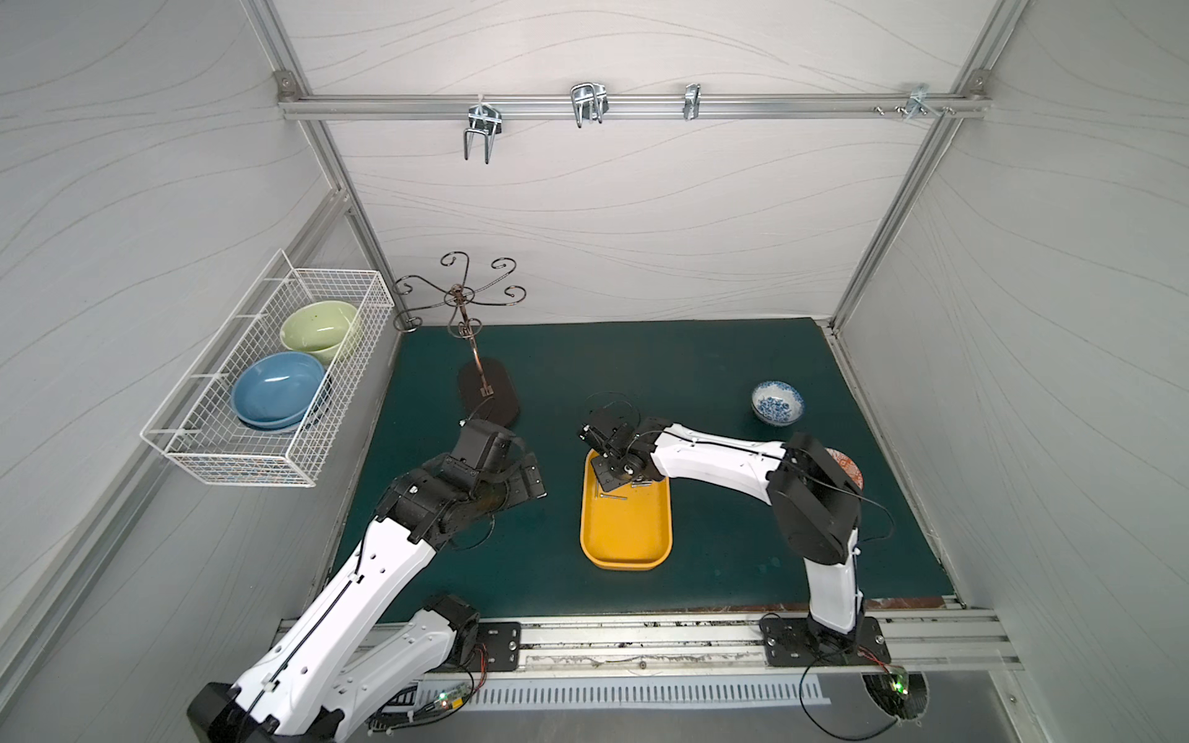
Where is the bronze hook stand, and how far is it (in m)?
(488, 392), 1.072 m
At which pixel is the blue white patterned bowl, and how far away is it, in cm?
(778, 404), 105.9 cm
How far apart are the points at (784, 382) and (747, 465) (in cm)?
56.8
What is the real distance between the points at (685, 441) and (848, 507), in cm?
20.3
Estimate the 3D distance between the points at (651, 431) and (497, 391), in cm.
52.0
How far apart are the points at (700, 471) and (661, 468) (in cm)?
6.5
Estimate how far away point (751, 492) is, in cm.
53.9
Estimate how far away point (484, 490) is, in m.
0.584
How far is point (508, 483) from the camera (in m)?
0.661
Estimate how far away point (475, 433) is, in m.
0.557
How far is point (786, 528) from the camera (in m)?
0.513
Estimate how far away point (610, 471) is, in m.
0.798
